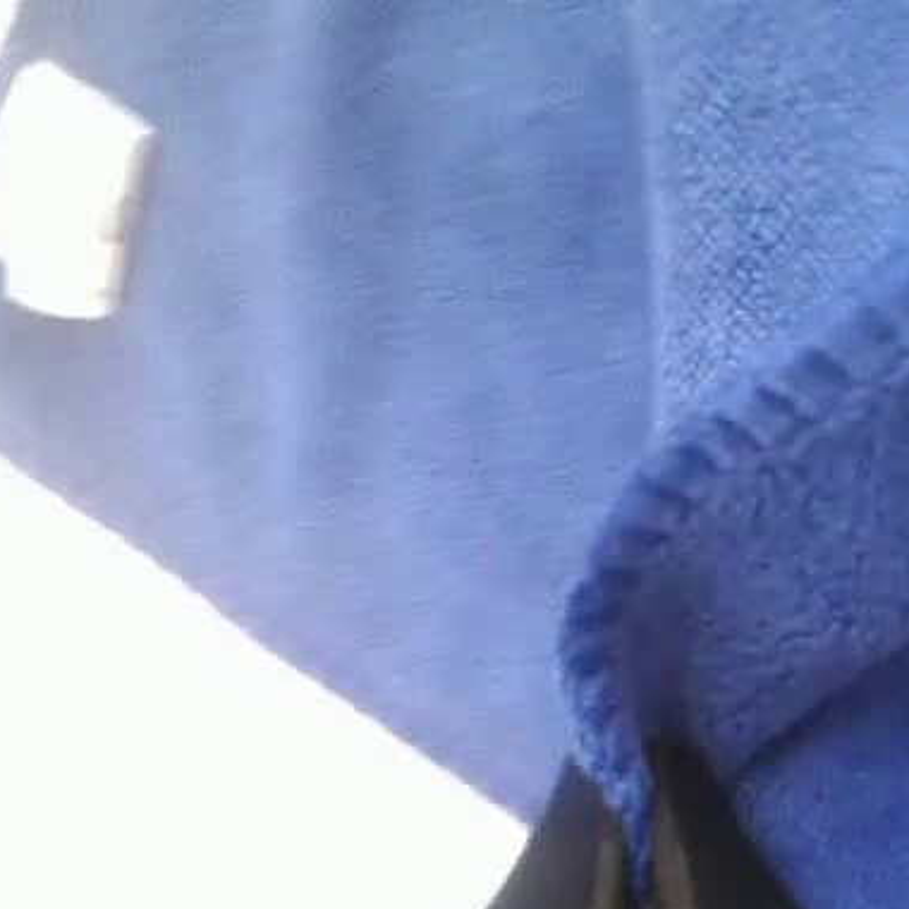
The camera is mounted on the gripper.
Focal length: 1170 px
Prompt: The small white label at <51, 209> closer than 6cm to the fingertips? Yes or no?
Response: No.

